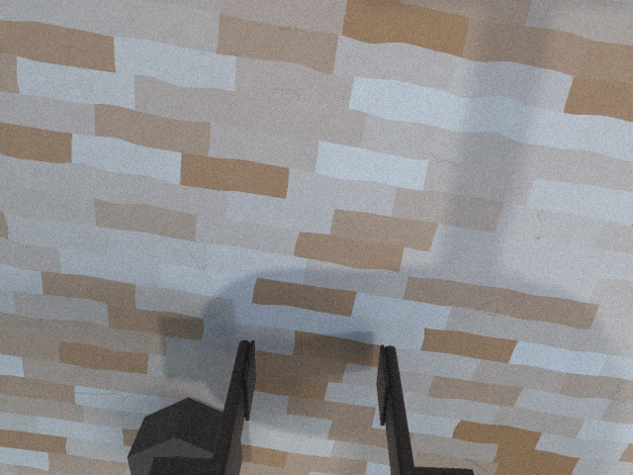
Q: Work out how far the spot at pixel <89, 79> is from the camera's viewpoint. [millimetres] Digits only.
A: 131
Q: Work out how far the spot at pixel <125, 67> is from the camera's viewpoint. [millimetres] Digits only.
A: 130
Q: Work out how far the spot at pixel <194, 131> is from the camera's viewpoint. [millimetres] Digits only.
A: 136
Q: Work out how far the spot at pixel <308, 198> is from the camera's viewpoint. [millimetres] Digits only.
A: 143
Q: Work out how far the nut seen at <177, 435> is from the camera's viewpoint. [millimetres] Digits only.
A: 162
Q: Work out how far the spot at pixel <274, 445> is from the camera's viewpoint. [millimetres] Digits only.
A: 185
